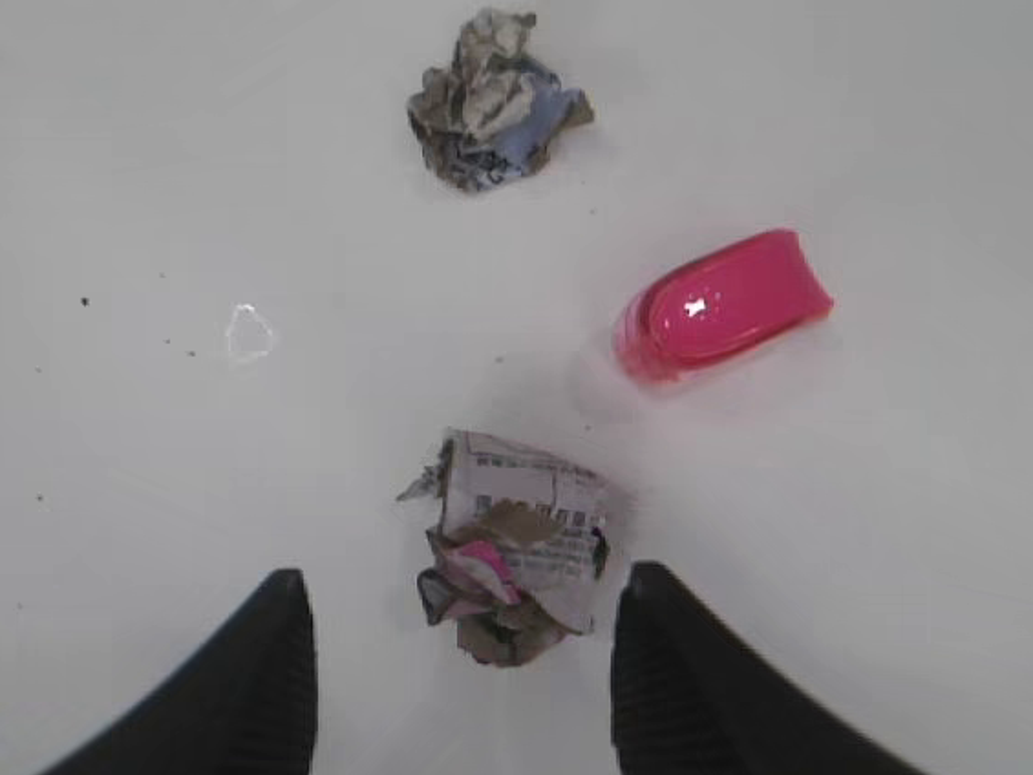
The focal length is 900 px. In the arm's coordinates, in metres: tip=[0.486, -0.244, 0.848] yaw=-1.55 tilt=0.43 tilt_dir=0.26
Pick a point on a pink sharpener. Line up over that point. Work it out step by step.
Pink sharpener: at (745, 293)
Spot straight below the gripper: (476, 546)
Offset right in the picture ≈ 0.048 m
Offset up in the picture ≈ 0.044 m
Picture right, in the arm's axes = (cos(yaw), sin(yaw)) = (cos(-1.55), sin(-1.55)) = (0.021, -1.000)
Picture up, in the arm's axes = (-sin(yaw), cos(yaw)) = (1.000, 0.021)
Move = offset right × picture right + offset up × picture up = 0.048 × (0.021, -1.000) + 0.044 × (1.000, 0.021) = (0.045, -0.047) m
Goal = tip + move = (0.486, -0.244) + (0.045, -0.047) = (0.531, -0.291) m
Distance to move = √(0.045² + (-0.047)²) = 0.065 m
Already lined up (within 0.02 m)? 0.065 ≥ 0.02, so no
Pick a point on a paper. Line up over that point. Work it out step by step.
Paper: at (489, 114)
Spot straight below the gripper: (476, 546)
Offset right in the picture ≈ 0.002 m
Offset up in the picture ≈ 0.083 m
Picture right, in the arm's axes = (cos(yaw), sin(yaw)) = (cos(-1.55), sin(-1.55)) = (0.021, -1.000)
Picture up, in the arm's axes = (-sin(yaw), cos(yaw)) = (1.000, 0.021)
Move = offset right × picture right + offset up × picture up = 0.002 × (0.021, -1.000) + 0.083 × (1.000, 0.021) = (0.083, 0.000) m
Goal = tip + move = (0.486, -0.244) + (0.083, 0.000) = (0.569, -0.244) m
Distance to move = √(0.083² + 0.000²) = 0.083 m
Already lined up (within 0.02 m)? 0.083 ≥ 0.02, so no
